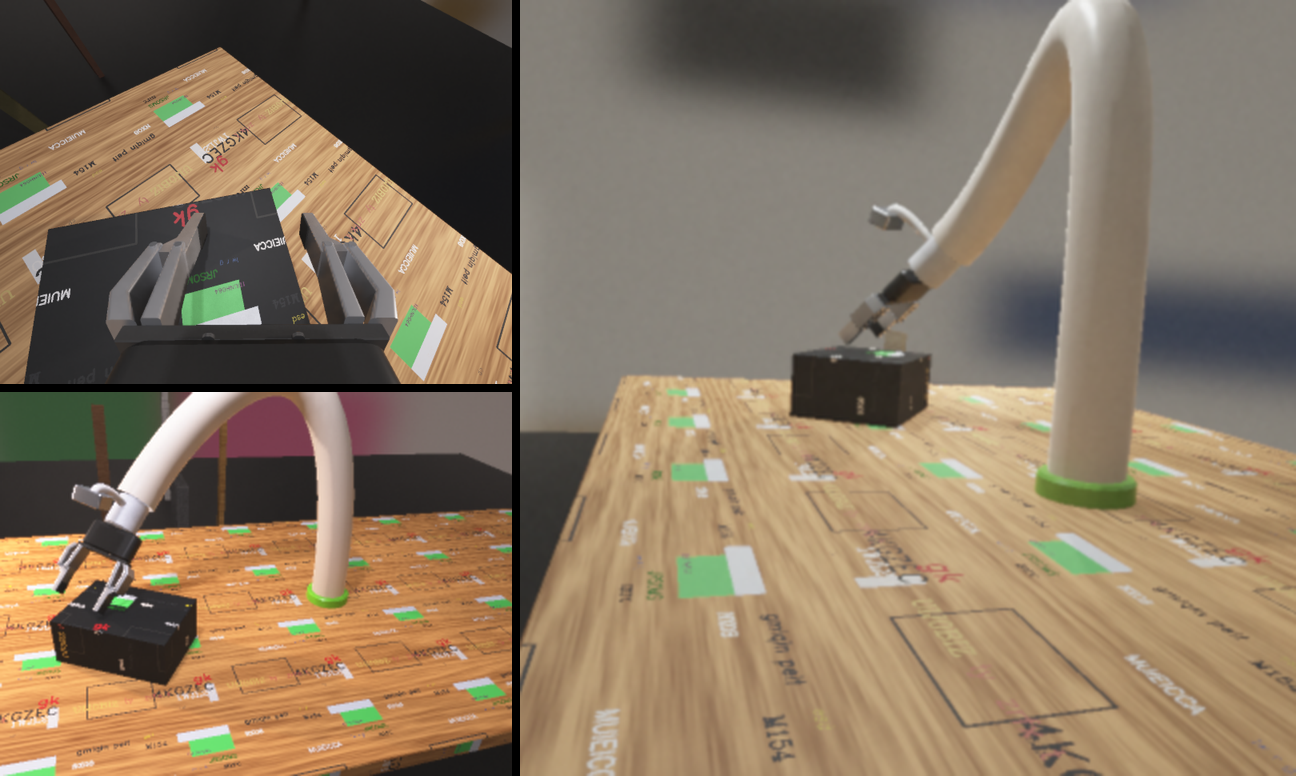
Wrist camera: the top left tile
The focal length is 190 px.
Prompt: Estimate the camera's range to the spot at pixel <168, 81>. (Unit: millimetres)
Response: 354 millimetres from the camera.

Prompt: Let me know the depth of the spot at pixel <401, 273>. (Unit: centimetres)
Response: Roughly 25.9 centimetres from the viewpoint.

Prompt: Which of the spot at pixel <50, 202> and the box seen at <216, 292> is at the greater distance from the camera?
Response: The spot at pixel <50, 202> is the more distant one.

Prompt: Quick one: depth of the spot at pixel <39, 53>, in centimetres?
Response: 160.4 centimetres.

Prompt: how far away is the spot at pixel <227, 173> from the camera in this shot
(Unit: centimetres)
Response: Roughly 29.2 centimetres from the viewpoint.

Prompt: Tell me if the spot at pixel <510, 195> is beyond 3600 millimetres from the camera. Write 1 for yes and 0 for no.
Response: 0

